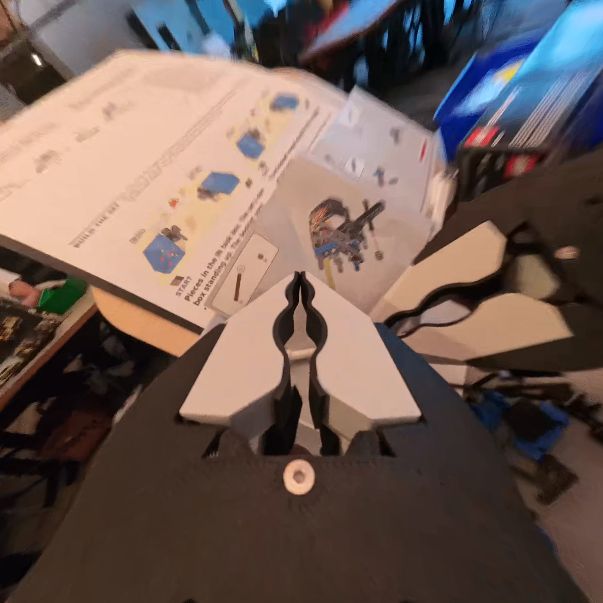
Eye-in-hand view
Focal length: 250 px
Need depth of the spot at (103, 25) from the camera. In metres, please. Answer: The range from the camera to the spot at (103, 25) is 4.416 metres.
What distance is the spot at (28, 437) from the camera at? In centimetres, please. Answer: Relative to the camera, the spot at (28, 437) sits at a depth of 160.7 centimetres.
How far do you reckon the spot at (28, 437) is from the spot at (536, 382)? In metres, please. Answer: The spot at (28, 437) and the spot at (536, 382) sit about 2.515 metres from each other.
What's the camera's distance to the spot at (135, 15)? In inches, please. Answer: Relative to the camera, the spot at (135, 15) sits at a depth of 181.8 inches.
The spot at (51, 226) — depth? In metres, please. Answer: The depth of the spot at (51, 226) is 0.179 metres.
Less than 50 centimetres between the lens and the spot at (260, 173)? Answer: yes
